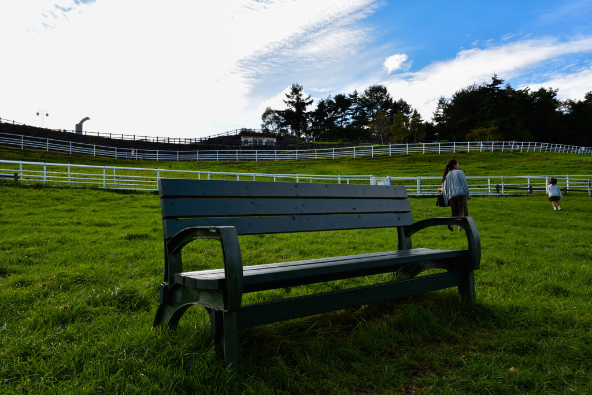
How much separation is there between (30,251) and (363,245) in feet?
14.1

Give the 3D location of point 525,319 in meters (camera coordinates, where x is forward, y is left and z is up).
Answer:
(2.71, -1.74, -0.93)

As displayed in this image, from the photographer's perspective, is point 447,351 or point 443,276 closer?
point 447,351

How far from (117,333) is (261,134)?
6154 centimetres

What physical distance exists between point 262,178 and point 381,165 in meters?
13.3

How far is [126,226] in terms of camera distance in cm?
664

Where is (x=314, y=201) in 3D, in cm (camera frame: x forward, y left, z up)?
(282, -15, -3)

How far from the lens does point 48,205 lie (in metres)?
9.19

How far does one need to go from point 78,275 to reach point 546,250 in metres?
6.06

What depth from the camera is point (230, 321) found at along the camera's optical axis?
69.0 inches

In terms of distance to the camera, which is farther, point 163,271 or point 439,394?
point 163,271

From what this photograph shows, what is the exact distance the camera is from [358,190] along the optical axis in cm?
313

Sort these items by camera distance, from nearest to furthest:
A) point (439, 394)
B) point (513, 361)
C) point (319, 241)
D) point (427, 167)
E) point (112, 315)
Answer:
1. point (439, 394)
2. point (513, 361)
3. point (112, 315)
4. point (319, 241)
5. point (427, 167)

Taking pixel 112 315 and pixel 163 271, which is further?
pixel 163 271

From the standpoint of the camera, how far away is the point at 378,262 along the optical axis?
2.34 m

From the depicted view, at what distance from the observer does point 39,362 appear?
1840 millimetres

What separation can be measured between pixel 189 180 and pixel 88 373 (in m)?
1.13

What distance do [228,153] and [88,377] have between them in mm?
39854

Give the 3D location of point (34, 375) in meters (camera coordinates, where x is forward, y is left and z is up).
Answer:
(1.74, 1.27, -0.87)

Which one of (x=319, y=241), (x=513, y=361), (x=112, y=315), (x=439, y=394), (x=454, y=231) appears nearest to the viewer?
(x=439, y=394)

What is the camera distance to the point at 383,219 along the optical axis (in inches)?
129

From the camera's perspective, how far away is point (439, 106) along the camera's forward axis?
76938 millimetres

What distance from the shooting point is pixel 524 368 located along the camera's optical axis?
2.01 meters
